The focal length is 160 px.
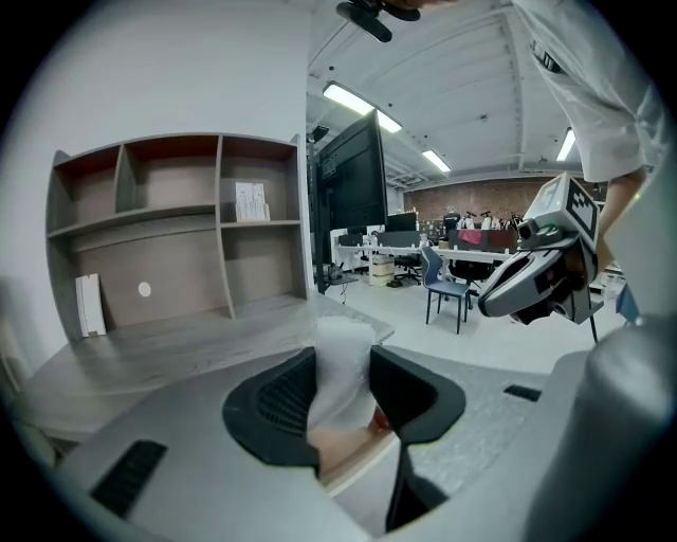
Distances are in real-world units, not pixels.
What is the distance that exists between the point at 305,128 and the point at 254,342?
856 mm

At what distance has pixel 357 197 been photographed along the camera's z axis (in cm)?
91.2

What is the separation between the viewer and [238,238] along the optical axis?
1.655 feet

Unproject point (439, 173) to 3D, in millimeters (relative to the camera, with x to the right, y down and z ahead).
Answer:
(2901, -2823, 3808)

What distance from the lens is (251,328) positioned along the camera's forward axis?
36.4cm

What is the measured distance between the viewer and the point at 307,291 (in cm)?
56.3

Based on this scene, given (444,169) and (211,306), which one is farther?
(444,169)

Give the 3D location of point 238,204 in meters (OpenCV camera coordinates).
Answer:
(-0.304, -0.195, 0.414)

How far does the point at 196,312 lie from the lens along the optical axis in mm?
435

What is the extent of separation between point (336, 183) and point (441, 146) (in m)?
3.362

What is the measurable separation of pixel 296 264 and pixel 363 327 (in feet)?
1.706

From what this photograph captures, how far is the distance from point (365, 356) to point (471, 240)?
7.098 ft

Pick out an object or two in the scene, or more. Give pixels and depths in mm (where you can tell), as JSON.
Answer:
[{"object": "upright white booklet", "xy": [246, 201], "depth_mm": 433}, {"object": "flat white panel", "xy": [90, 305]}]

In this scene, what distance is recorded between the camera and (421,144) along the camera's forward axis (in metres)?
2.624

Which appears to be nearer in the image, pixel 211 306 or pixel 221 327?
pixel 221 327

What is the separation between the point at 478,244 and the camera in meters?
1.499

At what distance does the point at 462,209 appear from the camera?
3.802m

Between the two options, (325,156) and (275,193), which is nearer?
(275,193)
